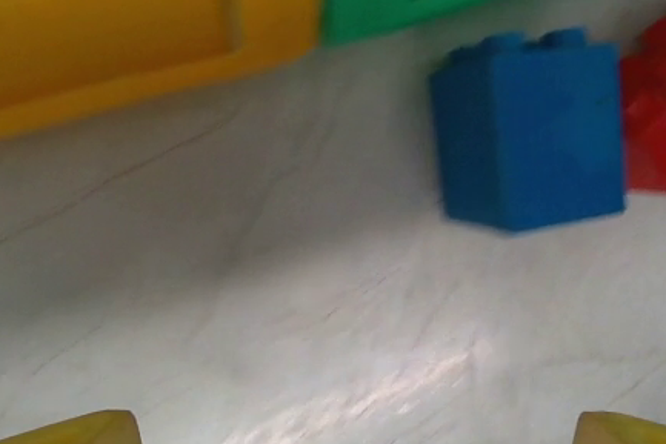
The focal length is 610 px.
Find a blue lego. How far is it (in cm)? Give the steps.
Position in the image: (526, 111)
Opposite edges: (521, 34), (538, 227)
Apparent span = √((538 - 521)² + (227 - 34)²) = 194 px
Real span ≈ 4.2 cm
Depth = focal length · real span / apparent span = 610 · 4.2 / 194 = 13.2 cm
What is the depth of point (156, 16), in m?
0.095
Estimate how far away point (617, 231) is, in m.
0.176
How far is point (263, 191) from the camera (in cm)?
14.4
